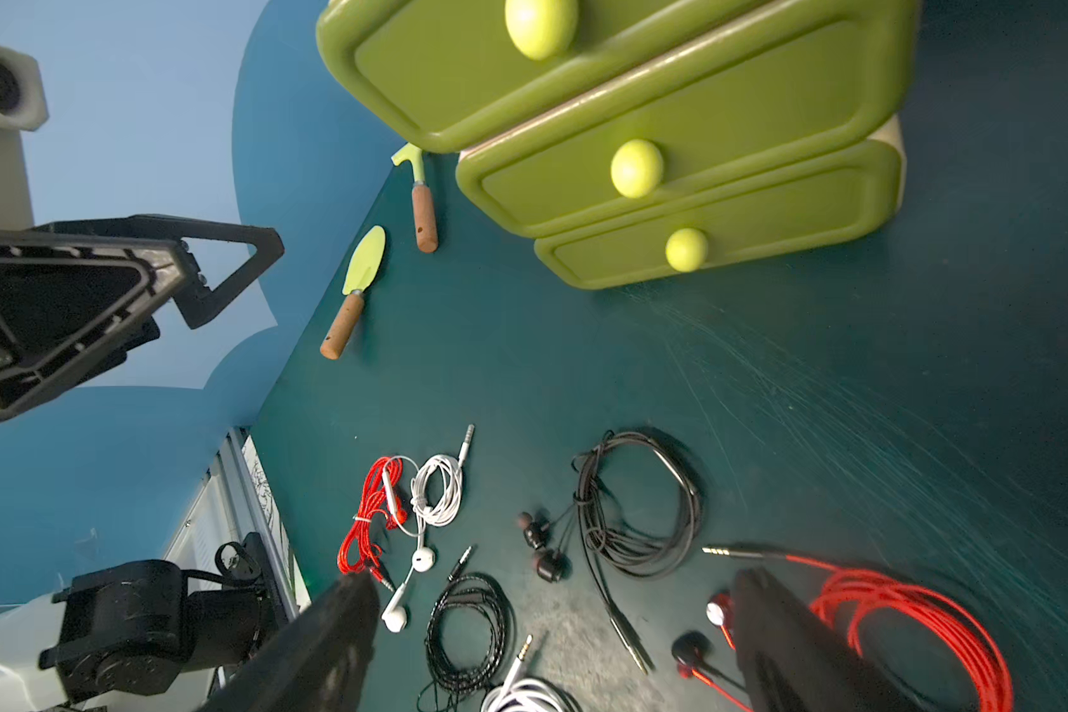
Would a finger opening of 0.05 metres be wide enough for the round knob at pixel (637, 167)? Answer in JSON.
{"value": true}
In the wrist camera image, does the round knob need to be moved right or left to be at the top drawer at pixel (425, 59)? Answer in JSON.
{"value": "left"}
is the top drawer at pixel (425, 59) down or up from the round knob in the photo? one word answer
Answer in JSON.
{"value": "up"}
